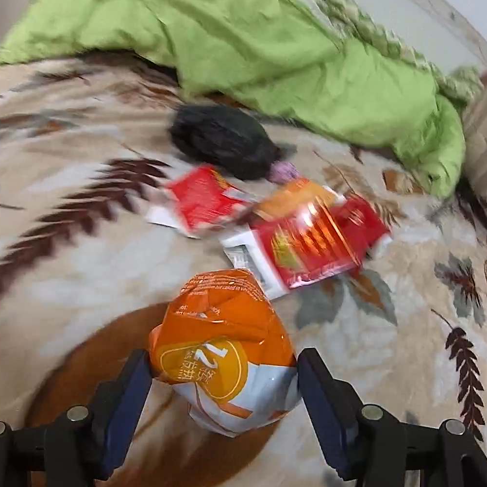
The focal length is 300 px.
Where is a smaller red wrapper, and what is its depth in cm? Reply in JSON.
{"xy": [202, 198], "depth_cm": 24.4}
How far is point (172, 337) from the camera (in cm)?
10.8
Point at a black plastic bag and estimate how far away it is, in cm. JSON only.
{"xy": [222, 140], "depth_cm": 25.7}
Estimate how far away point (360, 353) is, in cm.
20.3
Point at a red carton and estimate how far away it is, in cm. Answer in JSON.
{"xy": [316, 244], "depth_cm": 23.5}
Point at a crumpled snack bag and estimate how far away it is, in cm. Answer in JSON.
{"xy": [224, 351], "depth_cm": 10.4}
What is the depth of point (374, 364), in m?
0.200
